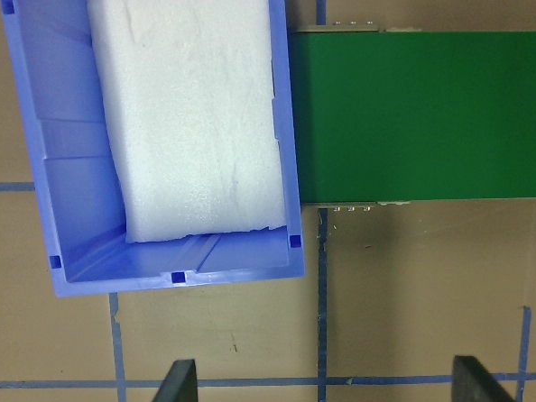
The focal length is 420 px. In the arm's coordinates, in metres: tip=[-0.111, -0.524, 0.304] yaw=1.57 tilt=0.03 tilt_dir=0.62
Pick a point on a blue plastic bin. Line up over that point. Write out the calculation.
Blue plastic bin: at (92, 260)
Spot straight below the gripper: (302, 262)
Offset right in the image ~ -0.182 m
Offset up in the image ~ -0.004 m
Image right, in the arm's axes = (cos(yaw), sin(yaw)) = (cos(1.57), sin(1.57)) = (0.001, 1.000)
Image up, in the arm's axes = (-sin(yaw), cos(yaw)) = (-1.000, 0.001)
Move = offset right * image right + offset up * image up = -0.182 * (0.001, 1.000) + (-0.004) * (-1.000, 0.001) = (0.004, -0.182) m
Target = tip + move = (-0.111, -0.524) + (0.004, -0.182) = (-0.107, -0.706) m
Length of the move = sqrt(0.004**2 + (-0.182)**2) = 0.182 m
Lined up before moving (within 0.02 m)? 0.182 >= 0.02, so no
